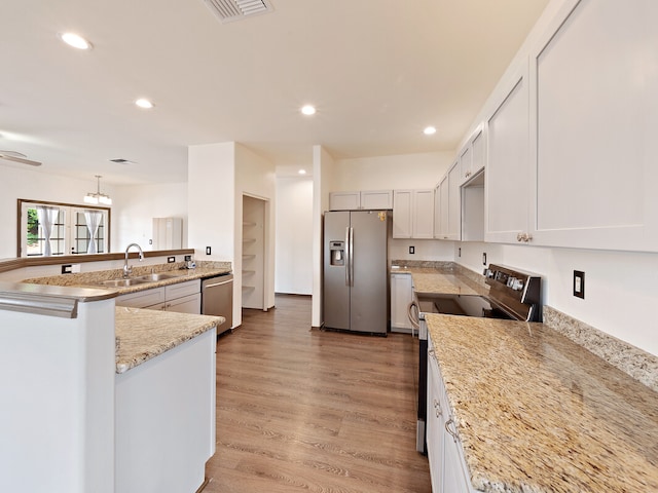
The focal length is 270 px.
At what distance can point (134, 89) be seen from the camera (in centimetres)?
247

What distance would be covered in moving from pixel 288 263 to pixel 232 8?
5.02m

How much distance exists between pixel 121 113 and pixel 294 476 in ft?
12.2

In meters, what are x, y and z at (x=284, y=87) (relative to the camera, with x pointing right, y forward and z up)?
(-0.39, 2.41, 1.40)

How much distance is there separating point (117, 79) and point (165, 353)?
243cm

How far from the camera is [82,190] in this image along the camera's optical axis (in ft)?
21.0

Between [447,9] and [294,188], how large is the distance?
189 inches

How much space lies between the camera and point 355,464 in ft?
5.33

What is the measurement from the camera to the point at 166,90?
2480mm

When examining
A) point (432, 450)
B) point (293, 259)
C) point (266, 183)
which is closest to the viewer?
point (432, 450)

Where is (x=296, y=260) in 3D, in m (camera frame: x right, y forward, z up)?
(-0.74, 6.20, -0.32)

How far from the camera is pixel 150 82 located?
2.35 metres

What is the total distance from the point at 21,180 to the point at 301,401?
275 inches

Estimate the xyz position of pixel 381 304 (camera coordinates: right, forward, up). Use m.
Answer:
(0.72, 3.72, -0.79)

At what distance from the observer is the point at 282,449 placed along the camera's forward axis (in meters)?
1.73

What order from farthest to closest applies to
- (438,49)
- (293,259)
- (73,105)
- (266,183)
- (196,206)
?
1. (293,259)
2. (266,183)
3. (196,206)
4. (73,105)
5. (438,49)

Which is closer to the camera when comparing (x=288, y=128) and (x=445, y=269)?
(x=288, y=128)

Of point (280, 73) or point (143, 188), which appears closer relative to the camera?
point (280, 73)

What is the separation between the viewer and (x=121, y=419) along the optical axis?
1018 millimetres

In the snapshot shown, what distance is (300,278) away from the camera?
615 cm

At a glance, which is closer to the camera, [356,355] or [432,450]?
[432,450]

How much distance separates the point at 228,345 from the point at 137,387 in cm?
242

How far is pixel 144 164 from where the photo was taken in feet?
17.0
